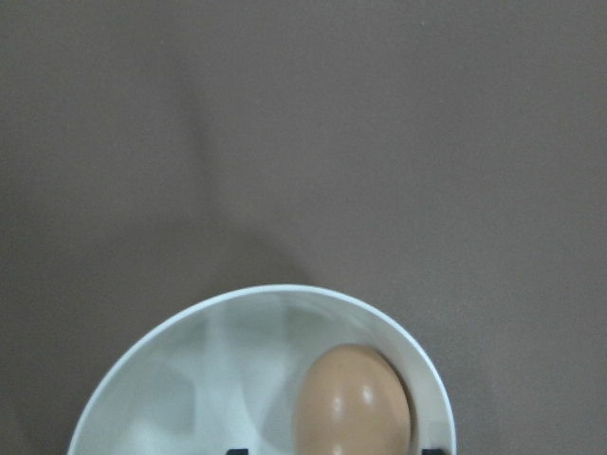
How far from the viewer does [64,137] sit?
0.161 metres

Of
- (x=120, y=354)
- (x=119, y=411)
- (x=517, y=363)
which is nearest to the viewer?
(x=119, y=411)

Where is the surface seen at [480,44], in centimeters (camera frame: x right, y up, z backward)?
(7.7, 8.1, -19.2)

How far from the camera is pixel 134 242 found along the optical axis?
0.169 meters

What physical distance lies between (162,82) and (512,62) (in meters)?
0.150

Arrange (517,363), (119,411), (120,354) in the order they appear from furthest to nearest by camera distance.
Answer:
(517,363), (120,354), (119,411)

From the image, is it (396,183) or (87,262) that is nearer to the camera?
(87,262)

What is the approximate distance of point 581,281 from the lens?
21.0cm

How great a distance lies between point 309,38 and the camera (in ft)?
0.578

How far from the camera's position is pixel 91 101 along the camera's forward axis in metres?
0.162

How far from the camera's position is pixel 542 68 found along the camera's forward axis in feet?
0.654

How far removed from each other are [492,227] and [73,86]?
0.590ft

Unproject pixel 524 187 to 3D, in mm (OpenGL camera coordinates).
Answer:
(100, 19, -200)

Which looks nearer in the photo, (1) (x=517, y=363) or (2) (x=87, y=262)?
(2) (x=87, y=262)

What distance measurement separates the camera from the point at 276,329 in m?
0.169

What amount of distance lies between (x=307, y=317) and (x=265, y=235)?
3.7 cm

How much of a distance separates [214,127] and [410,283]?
10.5cm

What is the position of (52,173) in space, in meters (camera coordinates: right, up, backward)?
(-0.092, 0.021, -0.161)

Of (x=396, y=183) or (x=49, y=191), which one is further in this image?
(x=396, y=183)

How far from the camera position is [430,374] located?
0.156 metres

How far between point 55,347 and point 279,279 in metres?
0.088

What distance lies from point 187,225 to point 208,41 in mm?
71

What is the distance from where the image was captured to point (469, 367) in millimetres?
197
